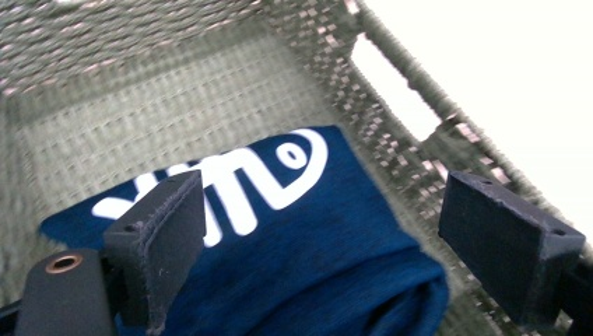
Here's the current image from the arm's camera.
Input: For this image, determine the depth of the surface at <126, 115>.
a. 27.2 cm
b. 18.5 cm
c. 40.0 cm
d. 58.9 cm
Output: a. 27.2 cm
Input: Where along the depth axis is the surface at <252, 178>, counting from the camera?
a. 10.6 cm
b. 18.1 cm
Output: b. 18.1 cm
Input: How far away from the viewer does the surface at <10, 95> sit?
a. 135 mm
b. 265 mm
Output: b. 265 mm
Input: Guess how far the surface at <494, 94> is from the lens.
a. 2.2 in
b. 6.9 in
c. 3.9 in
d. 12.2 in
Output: d. 12.2 in
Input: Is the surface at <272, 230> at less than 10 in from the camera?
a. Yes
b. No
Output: a. Yes
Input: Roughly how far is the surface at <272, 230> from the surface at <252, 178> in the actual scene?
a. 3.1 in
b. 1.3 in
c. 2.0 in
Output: b. 1.3 in
